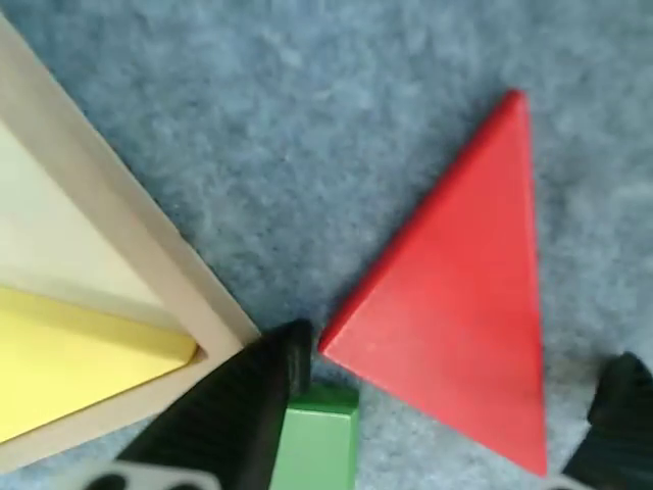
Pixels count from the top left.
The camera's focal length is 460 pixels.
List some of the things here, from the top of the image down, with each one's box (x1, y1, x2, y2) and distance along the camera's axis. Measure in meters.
1. wooden tray: [0, 14, 257, 472]; 0.101 m
2. red triangle block: [319, 91, 547, 475]; 0.099 m
3. yellow triangle block: [0, 287, 196, 442]; 0.118 m
4. green block: [270, 385, 358, 490]; 0.121 m

